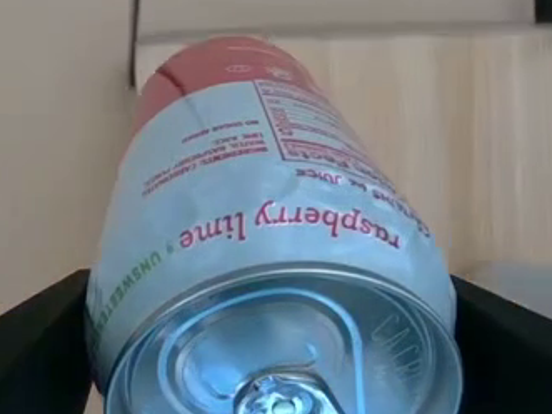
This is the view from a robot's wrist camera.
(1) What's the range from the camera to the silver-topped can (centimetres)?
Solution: 7.2 cm
